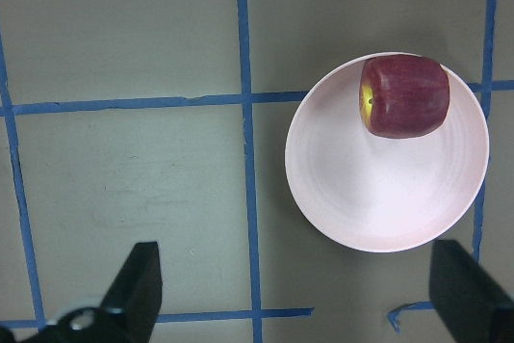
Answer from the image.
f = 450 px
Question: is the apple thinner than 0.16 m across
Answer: Yep

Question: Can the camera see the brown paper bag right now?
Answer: Nope

